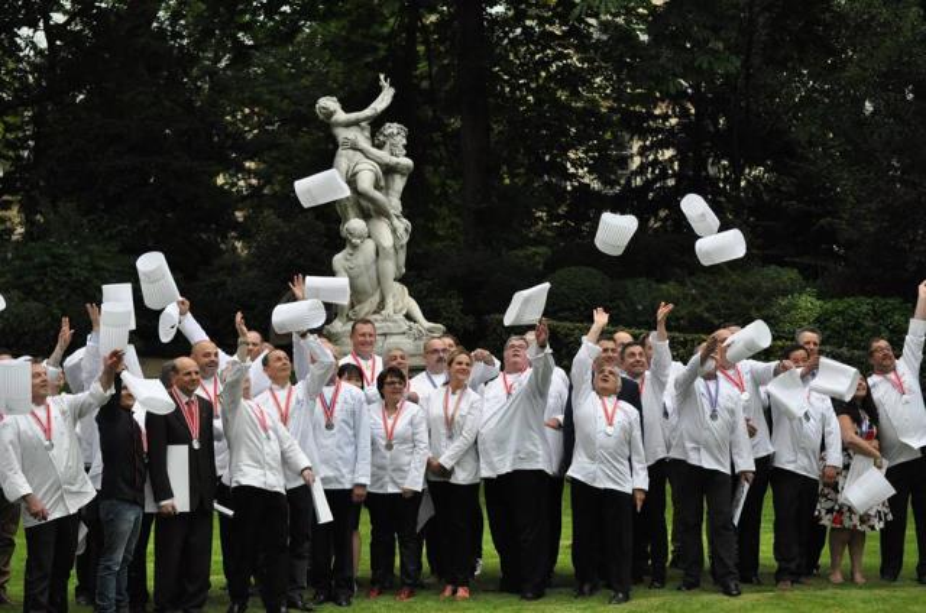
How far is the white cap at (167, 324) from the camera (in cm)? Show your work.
Edges: (172, 302), (167, 343)
Actual size: about 30.1 cm
Size in the image = sqrt((172 - 167)^2 + (343 - 302)^2) = 41 px
Focal length: about 1660 px
Distance from the camera = focal length * actual size / size in the image = 1660 * 30.1 / 41 = 1218.7 cm
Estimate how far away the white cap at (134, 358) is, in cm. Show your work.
Edges: (128, 343), (138, 377)
Actual size: about 24.6 cm
Size in the image = sqrt((138 - 128)^2 + (377 - 343)^2) = 35 px
Distance from the camera = focal length * actual size / size in the image = 1660 * 24.6 / 35 = 1166.7 cm
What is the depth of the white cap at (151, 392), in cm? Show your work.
Edges: (128, 371), (159, 415)
Actual size: about 34.0 cm
Size in the image = sqrt((159 - 128)^2 + (415 - 371)^2) = 54 px
Distance from the camera = focal length * actual size / size in the image = 1660 * 34.0 / 54 = 1045.2 cm
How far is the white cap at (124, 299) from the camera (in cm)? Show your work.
Edges: (127, 282), (131, 330)
Actual size: about 33.7 cm
Size in the image = sqrt((131 - 127)^2 + (330 - 282)^2) = 48 px
Distance from the camera = focal length * actual size / size in the image = 1660 * 33.7 / 48 = 1165.5 cm
